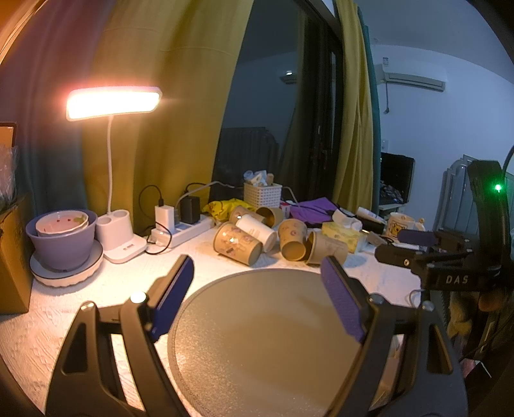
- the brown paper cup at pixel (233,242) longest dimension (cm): 9.7
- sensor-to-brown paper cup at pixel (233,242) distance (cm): 37.5
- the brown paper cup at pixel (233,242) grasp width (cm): 5.9
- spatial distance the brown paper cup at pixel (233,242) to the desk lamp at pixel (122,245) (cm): 24.4
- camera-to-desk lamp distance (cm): 34.6
